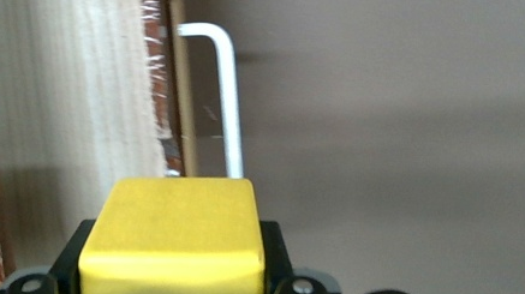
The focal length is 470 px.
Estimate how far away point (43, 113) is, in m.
0.330
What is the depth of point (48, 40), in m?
0.321
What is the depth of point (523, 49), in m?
0.394
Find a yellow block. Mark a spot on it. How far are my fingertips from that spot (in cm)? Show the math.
Where the fingertips would meet: pixel (182, 247), depth ≈ 16.4 cm
Yellow block: pixel (172, 251), depth ≈ 13.1 cm
Ahead = object depth - fingertip depth = 13.1 - 16.4 = -3.3 cm
Right of the fingertips ≈ -0.1 cm
Down from the fingertips ≈ -1.1 cm
Distance = sqrt(ahead^2 + right^2 + down^2) = sqrt((-3.3)^2 + (-0.1)^2 + (-1.1)^2) = 3.5 cm
